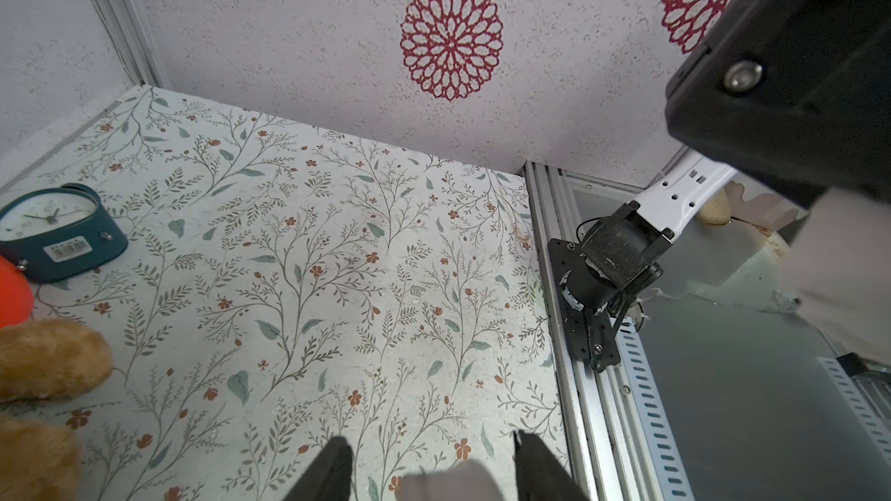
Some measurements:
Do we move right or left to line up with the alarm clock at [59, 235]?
My answer: left.
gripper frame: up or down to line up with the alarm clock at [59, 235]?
You'd move down.
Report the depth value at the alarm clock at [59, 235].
Close to 324 mm.
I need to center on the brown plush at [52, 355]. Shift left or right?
Left!
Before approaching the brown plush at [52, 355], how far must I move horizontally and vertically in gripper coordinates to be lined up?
It's 319 mm left and 95 mm down.
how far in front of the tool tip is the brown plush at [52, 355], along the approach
About 146 mm.
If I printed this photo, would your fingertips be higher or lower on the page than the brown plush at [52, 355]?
The fingertips are lower in the photo.
